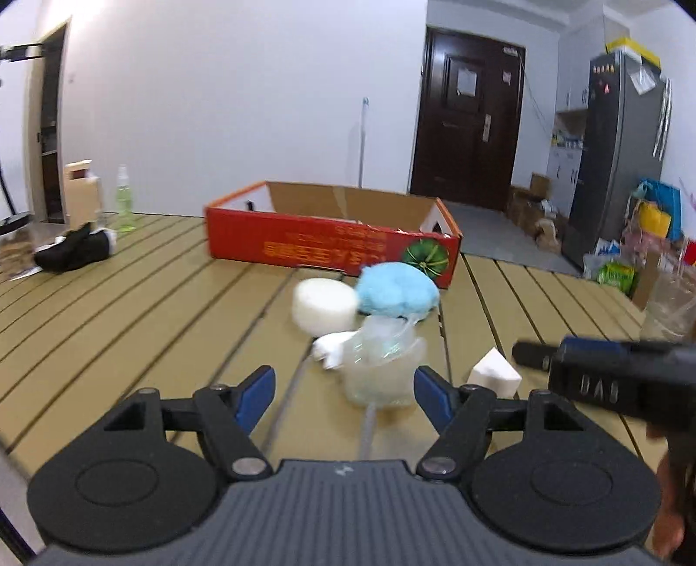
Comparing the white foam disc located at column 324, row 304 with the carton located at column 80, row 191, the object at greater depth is the carton.
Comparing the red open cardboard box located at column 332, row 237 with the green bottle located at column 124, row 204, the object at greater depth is the green bottle.
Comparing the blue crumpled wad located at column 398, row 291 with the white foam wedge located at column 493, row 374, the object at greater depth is the blue crumpled wad.
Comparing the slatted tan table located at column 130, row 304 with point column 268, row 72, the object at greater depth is point column 268, row 72.
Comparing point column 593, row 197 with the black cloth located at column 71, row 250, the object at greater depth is point column 593, row 197.
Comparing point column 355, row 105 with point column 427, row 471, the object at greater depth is point column 355, row 105.
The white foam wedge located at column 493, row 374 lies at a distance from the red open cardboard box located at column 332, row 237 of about 23.7 centimeters.
